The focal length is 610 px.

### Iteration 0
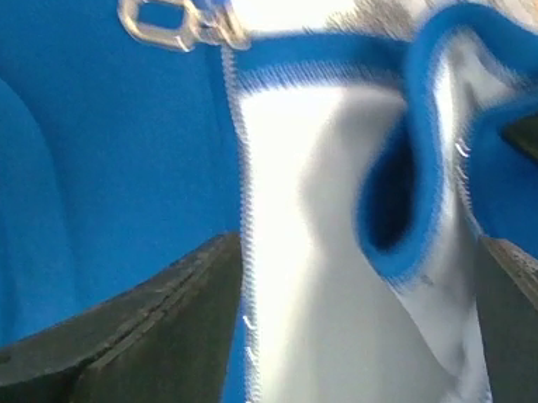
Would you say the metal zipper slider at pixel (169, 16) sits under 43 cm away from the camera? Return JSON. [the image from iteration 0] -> {"result": true}

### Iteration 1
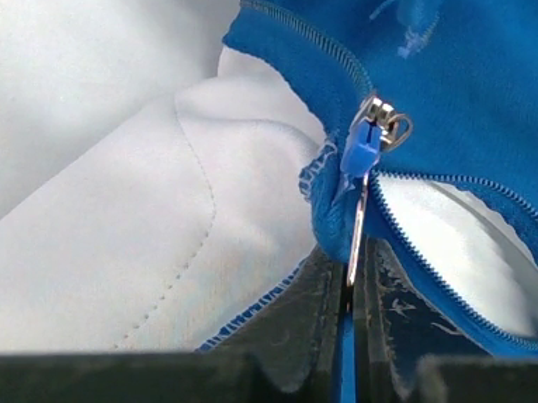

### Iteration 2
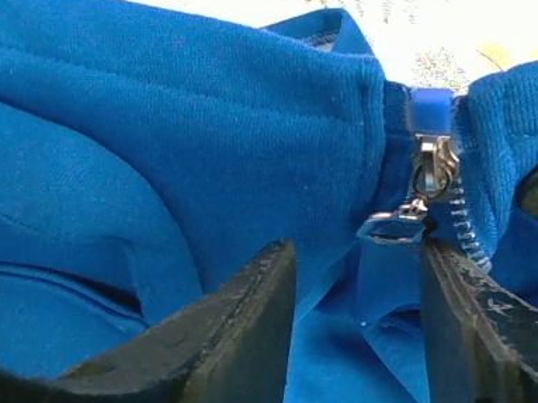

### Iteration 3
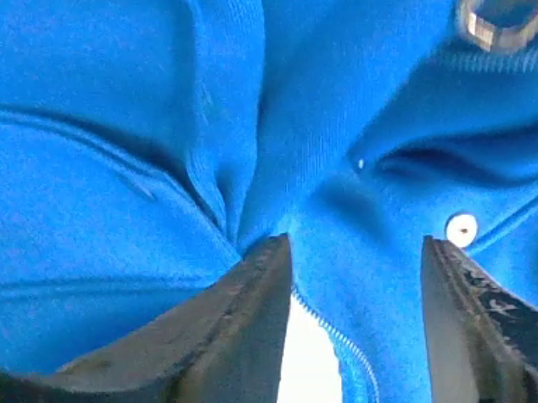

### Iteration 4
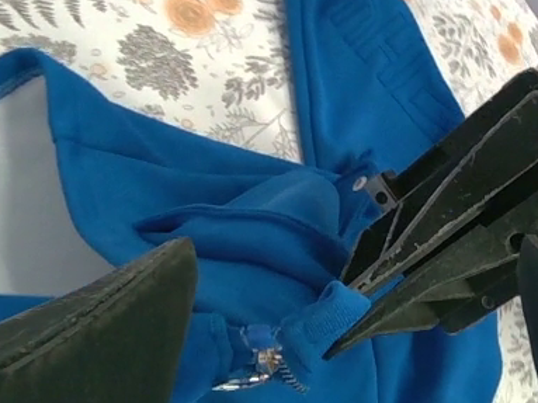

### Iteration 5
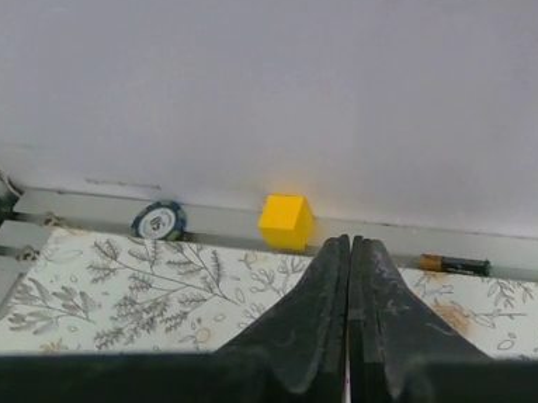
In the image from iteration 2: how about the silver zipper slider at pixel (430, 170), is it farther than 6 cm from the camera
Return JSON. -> {"result": true}
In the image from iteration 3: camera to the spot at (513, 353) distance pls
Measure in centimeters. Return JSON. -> {"result_cm": 7.3}
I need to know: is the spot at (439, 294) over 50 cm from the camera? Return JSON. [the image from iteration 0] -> {"result": false}
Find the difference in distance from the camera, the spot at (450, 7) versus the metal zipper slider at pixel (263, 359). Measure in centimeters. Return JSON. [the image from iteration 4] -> {"result_cm": 49.2}
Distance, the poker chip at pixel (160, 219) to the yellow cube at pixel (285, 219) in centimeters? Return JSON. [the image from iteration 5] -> {"result_cm": 10.4}
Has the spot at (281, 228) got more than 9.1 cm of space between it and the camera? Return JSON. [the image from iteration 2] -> {"result": true}
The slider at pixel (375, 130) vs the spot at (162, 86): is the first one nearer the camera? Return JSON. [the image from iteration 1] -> {"result": true}
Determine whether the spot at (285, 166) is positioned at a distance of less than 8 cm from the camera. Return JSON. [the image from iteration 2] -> {"result": false}
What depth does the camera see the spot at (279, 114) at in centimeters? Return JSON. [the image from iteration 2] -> {"result_cm": 13.3}
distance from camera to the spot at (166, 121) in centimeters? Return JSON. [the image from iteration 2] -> {"result_cm": 14.2}
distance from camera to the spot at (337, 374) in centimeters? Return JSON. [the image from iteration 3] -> {"result_cm": 28.6}
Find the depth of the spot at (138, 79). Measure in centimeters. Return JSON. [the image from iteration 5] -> {"result_cm": 34.2}
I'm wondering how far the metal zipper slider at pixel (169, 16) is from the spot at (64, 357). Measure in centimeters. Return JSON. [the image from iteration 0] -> {"result_cm": 15.8}
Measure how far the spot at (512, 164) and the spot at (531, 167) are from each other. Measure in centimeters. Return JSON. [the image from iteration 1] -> {"result_cm": 0.9}
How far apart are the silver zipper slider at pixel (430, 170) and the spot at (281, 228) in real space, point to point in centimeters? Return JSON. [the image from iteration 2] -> {"result_cm": 4.8}
